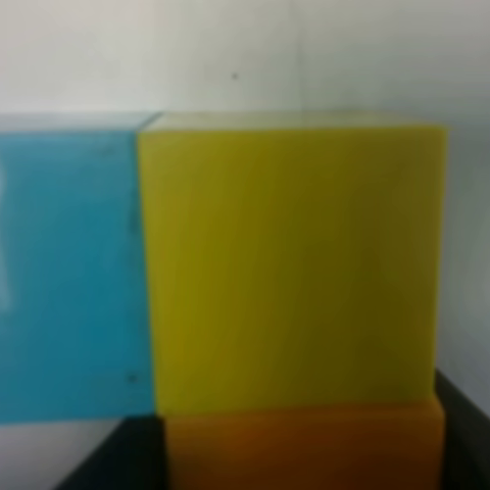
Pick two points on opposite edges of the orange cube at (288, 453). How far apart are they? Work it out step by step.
Real size ≈ 3.9 cm
Opposite edges: (168, 464), (443, 441)
Size in the image = √((443 − 168)² + (464 − 441)²) = 276 px
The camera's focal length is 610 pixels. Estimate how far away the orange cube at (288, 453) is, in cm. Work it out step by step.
Distance = focal length × real size / size in the image = 610 × 3.9 / 276 = 8.6 cm
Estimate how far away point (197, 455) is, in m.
0.088
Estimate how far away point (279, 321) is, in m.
0.085
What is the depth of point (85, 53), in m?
0.110
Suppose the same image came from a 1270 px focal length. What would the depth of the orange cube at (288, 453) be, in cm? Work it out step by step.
Distance = focal length × real size / size in the image = 1270 × 3.9 / 276 = 17.9 cm
